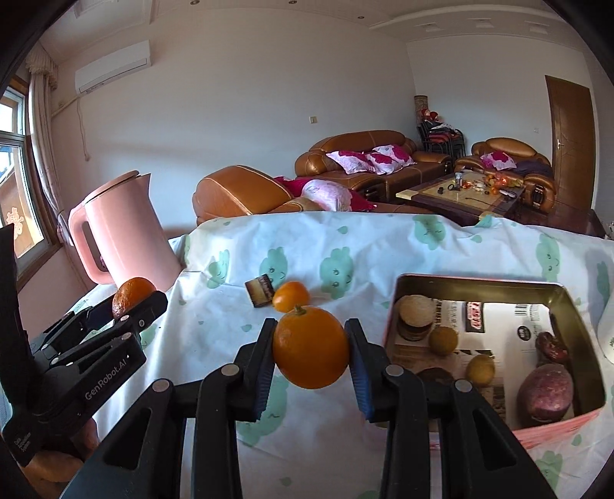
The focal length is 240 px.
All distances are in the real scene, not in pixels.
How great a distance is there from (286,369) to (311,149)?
2.79 m

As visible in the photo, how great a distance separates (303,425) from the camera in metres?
0.15

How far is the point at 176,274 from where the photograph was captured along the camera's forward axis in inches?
15.17

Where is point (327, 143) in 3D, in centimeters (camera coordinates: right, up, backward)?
(20.2, 139.4, -246.5)

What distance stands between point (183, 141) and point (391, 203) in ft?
7.00

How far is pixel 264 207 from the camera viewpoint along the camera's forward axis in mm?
1133

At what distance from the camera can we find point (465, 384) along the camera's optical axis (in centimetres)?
6.2

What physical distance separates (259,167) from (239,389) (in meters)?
2.57

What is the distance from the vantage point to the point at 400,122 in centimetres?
324.1

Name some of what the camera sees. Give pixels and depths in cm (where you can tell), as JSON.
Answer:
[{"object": "handle", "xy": [78, 238]}, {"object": "smaller orange kumquat-like fruit", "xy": [290, 296], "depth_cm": 25.2}, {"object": "brown-and-cream cylindrical cake", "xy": [417, 312], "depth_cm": 18.5}, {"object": "pink outer wall", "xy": [540, 435]}]

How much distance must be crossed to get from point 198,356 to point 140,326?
0.12m

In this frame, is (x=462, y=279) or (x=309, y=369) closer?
(x=309, y=369)

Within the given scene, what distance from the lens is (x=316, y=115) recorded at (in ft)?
8.09

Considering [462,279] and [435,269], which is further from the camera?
[435,269]

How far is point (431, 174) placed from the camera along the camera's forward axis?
2537mm

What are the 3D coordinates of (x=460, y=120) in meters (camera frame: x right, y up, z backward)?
(2.606, 2.487, -2.885)

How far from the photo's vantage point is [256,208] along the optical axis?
44.03 inches

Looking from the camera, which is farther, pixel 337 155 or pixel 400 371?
pixel 337 155
